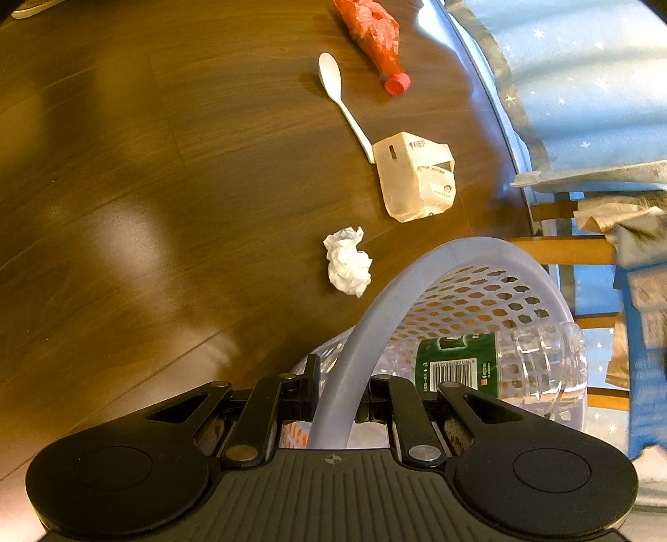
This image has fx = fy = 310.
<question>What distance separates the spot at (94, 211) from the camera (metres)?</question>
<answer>0.187 metres.</answer>
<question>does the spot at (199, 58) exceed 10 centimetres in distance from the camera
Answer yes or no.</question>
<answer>yes</answer>
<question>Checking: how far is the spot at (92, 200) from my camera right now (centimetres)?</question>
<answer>Somewhere near 18.5 centimetres.</answer>
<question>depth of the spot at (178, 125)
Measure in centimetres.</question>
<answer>Around 22.4 centimetres.</answer>
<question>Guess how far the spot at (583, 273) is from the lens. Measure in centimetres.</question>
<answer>Estimated at 71.4 centimetres.</answer>
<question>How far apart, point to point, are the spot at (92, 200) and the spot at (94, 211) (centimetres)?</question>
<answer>Close to 1.0 centimetres.</answer>
